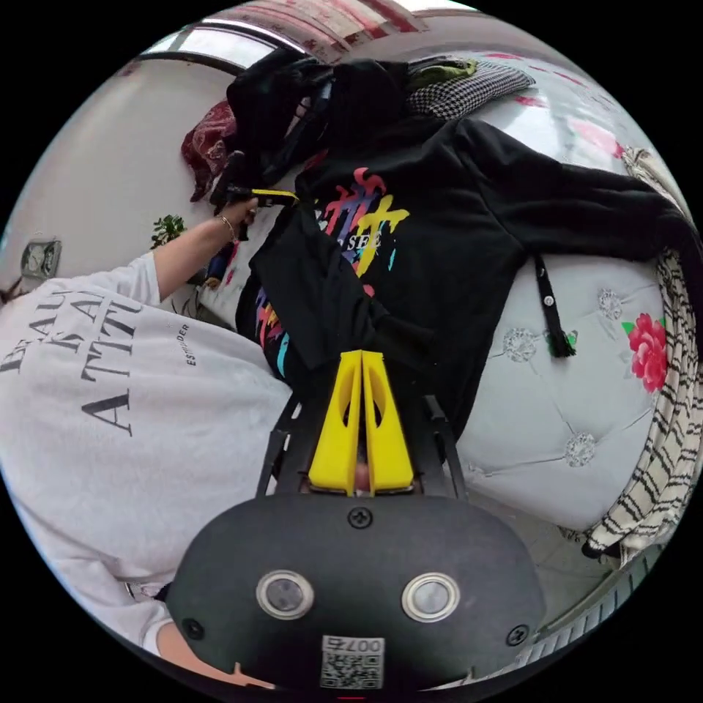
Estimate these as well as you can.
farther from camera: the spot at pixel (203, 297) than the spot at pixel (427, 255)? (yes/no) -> yes
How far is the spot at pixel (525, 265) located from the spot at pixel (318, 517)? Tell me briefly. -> About 13.7 inches, straight-line.
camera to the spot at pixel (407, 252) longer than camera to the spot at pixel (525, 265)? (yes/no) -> yes
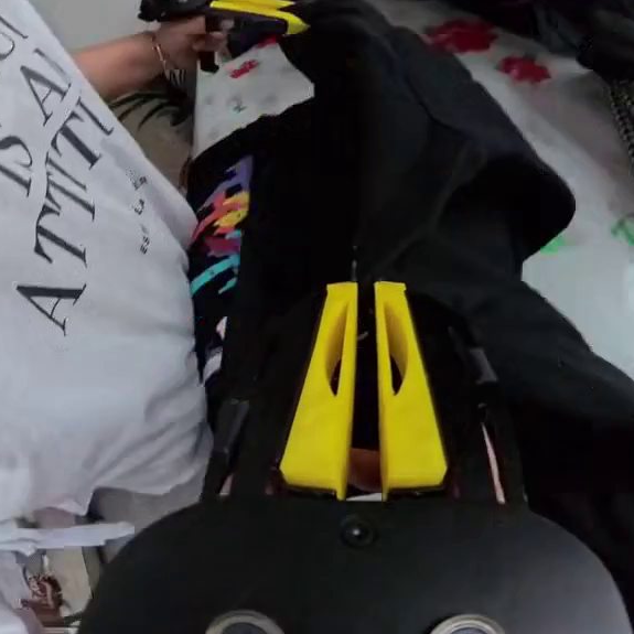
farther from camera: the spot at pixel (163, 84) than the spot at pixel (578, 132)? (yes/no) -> yes
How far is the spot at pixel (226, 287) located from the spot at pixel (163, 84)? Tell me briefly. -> About 75.4 inches, straight-line.
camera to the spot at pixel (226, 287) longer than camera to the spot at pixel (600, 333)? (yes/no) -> yes
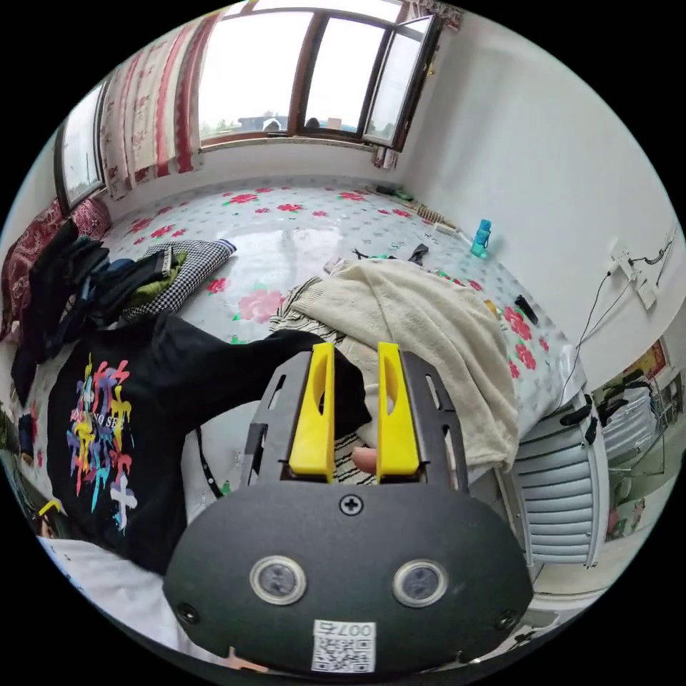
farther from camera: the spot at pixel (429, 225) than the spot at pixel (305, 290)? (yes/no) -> yes
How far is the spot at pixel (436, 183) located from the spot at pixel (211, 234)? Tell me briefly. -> About 82.5 inches, straight-line.
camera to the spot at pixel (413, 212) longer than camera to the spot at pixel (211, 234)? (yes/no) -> yes
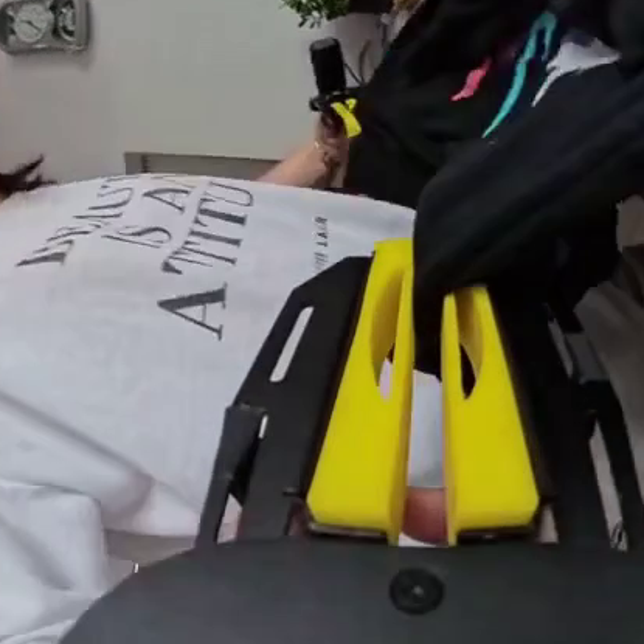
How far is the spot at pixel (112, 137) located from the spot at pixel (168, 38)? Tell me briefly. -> About 28.3 inches, straight-line.
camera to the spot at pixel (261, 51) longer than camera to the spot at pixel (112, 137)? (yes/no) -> no
